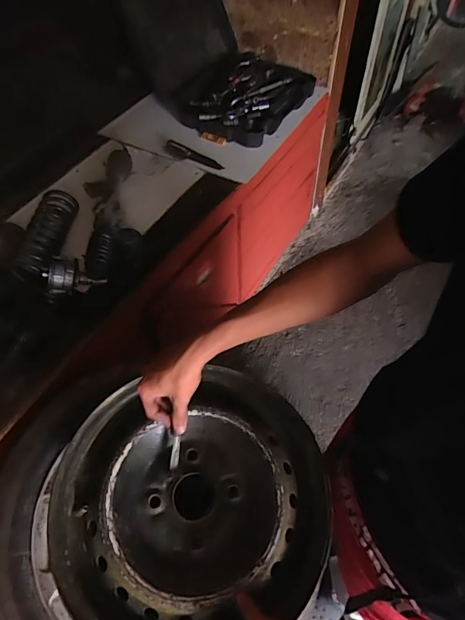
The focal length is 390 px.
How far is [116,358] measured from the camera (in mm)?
976

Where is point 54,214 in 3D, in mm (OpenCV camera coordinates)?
(-441, -237, 967)

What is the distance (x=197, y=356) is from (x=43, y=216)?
2.228 feet

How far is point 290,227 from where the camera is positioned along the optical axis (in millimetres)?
1718

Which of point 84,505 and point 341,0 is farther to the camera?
point 341,0

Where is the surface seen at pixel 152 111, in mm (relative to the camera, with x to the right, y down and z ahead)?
(-264, -660, 1294)

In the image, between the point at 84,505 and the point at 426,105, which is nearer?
the point at 84,505

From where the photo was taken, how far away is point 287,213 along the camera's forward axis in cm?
161.6

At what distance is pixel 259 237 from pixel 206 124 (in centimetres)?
46.0

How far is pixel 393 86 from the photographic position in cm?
220.3

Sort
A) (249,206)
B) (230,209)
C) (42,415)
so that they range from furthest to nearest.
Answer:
(249,206) → (230,209) → (42,415)

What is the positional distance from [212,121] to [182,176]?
0.204 metres

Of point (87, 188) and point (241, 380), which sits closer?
point (241, 380)

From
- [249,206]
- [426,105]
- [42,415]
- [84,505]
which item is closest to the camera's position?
[84,505]

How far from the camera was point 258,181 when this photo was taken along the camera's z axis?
1202mm

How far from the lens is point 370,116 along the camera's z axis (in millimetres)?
2131

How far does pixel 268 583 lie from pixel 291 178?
1285 millimetres

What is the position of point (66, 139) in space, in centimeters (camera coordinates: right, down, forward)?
(-49.3, -51.0, 116.1)

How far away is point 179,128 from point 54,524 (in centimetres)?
112.3

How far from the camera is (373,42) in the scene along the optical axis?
1.789m

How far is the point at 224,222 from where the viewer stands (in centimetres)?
112.2

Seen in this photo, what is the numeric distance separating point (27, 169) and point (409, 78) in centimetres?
222.8

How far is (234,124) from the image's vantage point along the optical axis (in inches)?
46.83
